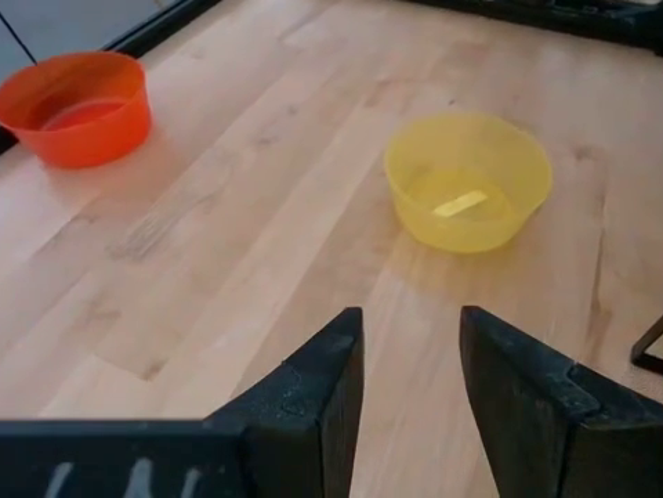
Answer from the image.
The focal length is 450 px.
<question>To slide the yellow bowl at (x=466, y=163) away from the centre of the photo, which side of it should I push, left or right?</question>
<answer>Left</answer>
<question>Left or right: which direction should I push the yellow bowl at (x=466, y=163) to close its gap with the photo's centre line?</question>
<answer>Left</answer>
